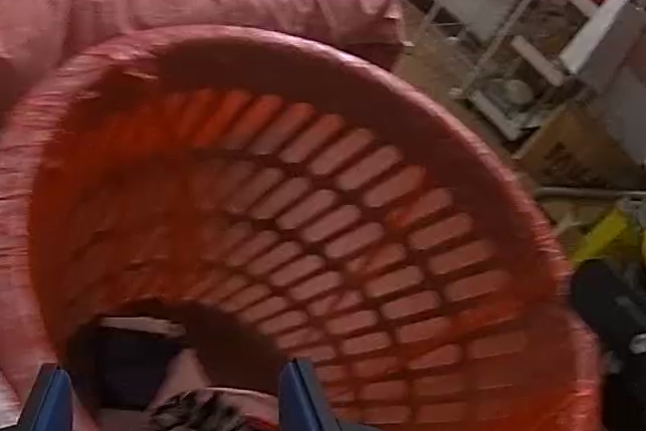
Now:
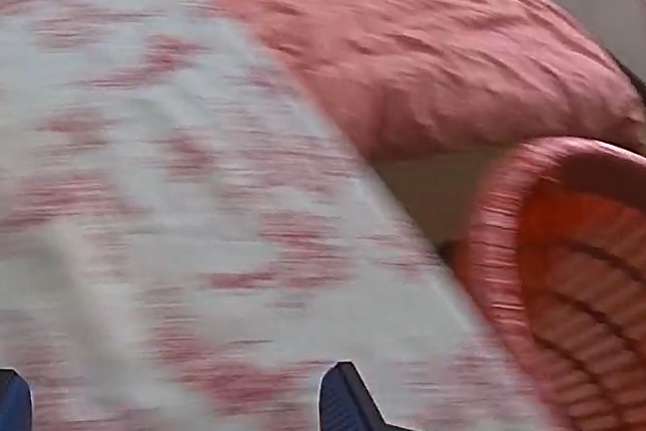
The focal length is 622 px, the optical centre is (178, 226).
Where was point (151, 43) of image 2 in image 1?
out of view
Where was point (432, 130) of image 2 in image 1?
hidden
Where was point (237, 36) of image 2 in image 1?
out of view
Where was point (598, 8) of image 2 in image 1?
out of view
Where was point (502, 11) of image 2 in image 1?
out of view
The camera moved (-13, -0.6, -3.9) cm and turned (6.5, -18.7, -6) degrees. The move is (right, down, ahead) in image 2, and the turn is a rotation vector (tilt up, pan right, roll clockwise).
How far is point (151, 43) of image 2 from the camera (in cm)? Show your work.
In image 1: out of view, so can't triangulate
Estimated depth ≈ 31.2 cm
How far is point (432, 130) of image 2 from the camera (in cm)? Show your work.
In image 1: hidden, so can't triangulate
Estimated depth ≈ 79.1 cm
